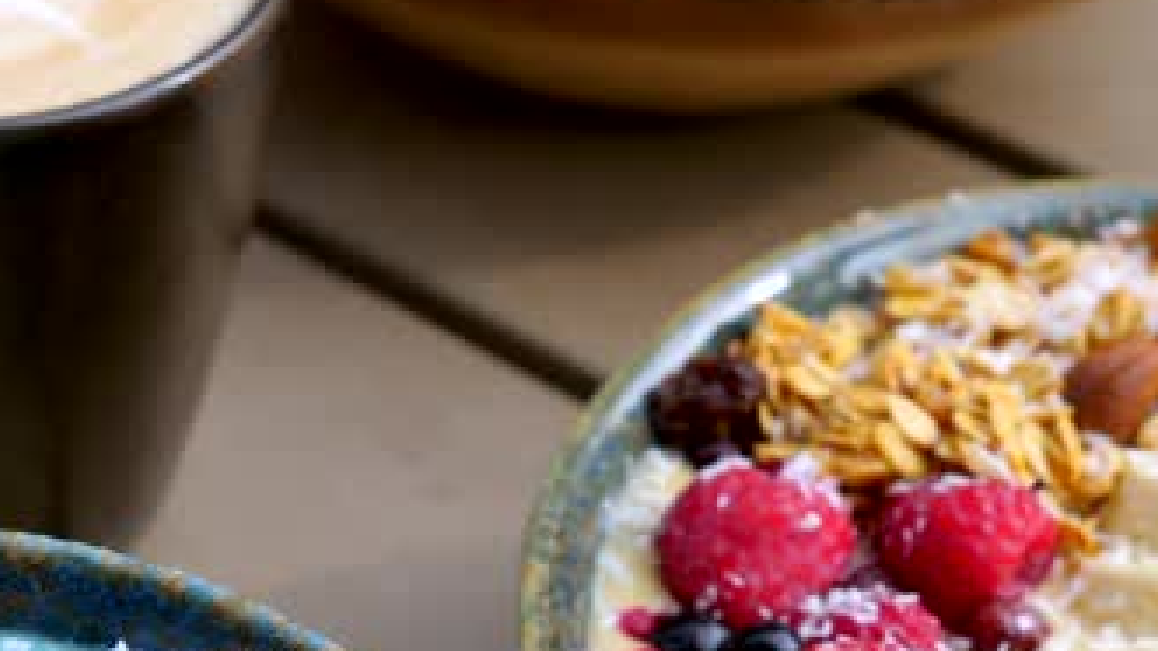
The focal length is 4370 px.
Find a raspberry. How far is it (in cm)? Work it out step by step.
Location: (753, 544)
Edges: (659, 558), (851, 530)
Span in pixels = √((851 - 659)² + (558 - 530)²) = 194 px
Real span ≈ 2.4 cm
Depth = focal length × real span / span in pixels = 4370 × 2.4 / 194 = 54.1 cm
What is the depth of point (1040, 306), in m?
0.598
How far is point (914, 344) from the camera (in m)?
0.590
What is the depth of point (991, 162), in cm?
68.9
